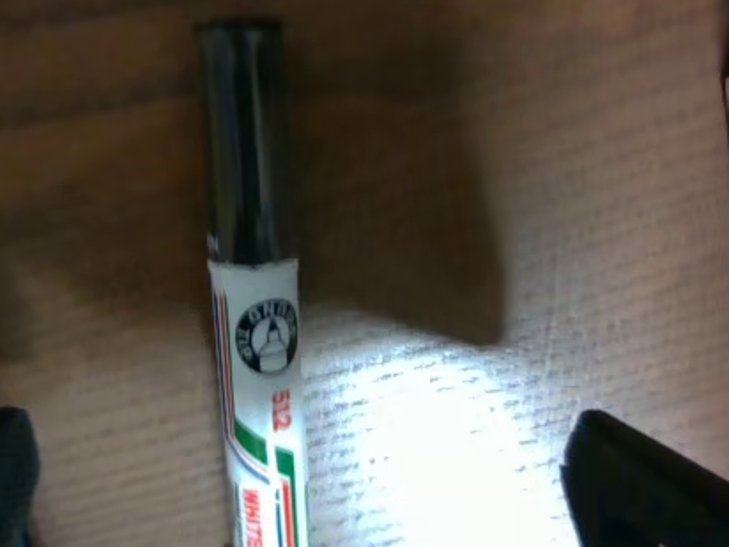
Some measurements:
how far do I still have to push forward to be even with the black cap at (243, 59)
0.02 m
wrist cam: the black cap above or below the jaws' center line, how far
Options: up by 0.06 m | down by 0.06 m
up by 0.06 m
